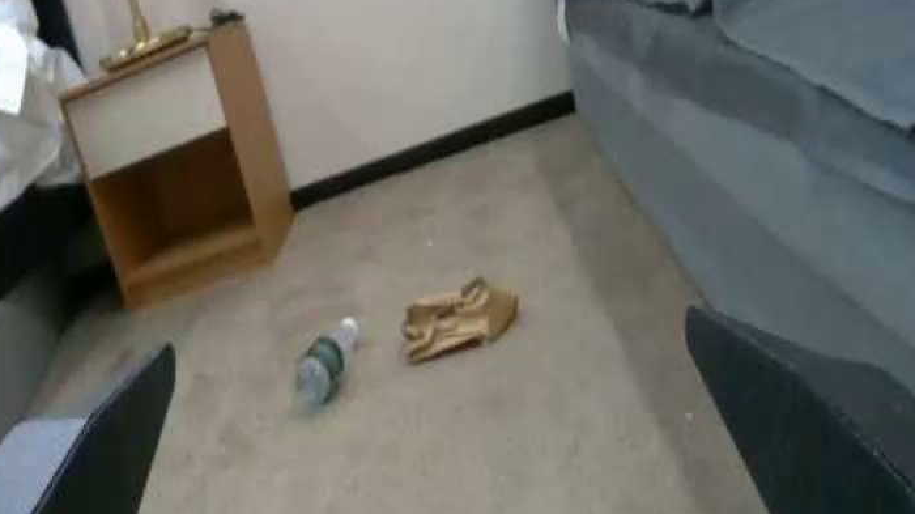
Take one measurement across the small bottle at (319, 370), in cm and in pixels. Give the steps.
Actual size ≈ 15.4 cm
Opposite edges: (304, 403), (346, 318)
Size in pixels = √((346 - 304)² + (403 - 318)²) = 95 px
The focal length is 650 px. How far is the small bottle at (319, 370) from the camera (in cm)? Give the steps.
Depth = focal length · actual size / size in pixels = 650 · 15.4 / 95 = 105.4 cm
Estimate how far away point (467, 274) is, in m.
1.192
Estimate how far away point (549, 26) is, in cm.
170.8
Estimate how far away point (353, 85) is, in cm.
178.5
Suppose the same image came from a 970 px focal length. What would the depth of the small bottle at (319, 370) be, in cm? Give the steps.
Depth = focal length · actual size / size in pixels = 970 · 15.4 / 95 = 157.2 cm
